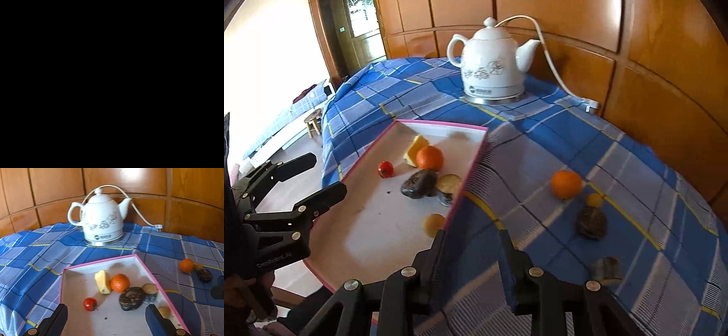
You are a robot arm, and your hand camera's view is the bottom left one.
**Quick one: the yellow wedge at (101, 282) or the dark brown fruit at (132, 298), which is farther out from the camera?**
the yellow wedge

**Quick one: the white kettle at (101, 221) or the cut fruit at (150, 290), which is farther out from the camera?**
the white kettle

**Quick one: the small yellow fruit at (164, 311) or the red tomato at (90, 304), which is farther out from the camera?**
the red tomato

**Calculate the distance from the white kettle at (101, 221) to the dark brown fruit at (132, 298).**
27.9 centimeters

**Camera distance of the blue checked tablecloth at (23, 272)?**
34.1 centimeters

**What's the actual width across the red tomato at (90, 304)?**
2.6 centimeters

